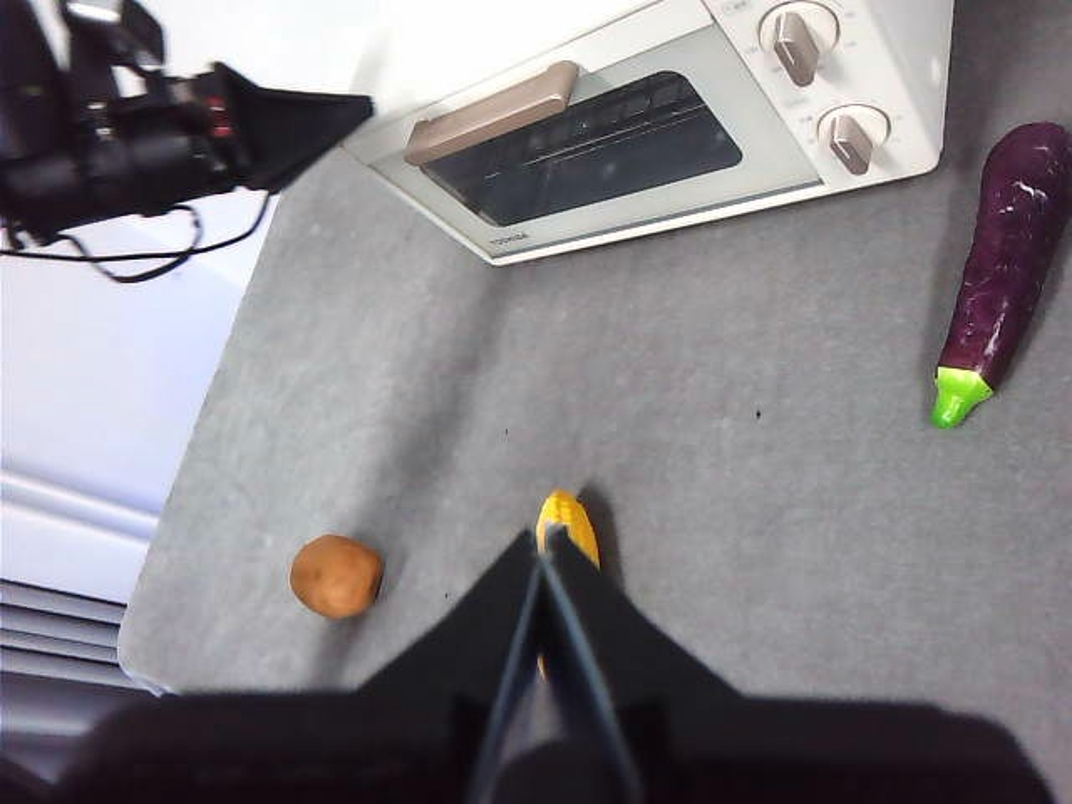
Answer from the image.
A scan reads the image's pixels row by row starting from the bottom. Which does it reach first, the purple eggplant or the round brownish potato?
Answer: the round brownish potato
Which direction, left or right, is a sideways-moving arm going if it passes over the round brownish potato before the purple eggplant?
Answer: right
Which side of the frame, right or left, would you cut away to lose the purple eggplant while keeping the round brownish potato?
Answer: right
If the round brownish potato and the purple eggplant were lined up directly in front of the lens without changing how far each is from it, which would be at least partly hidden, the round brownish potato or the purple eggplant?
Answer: the round brownish potato
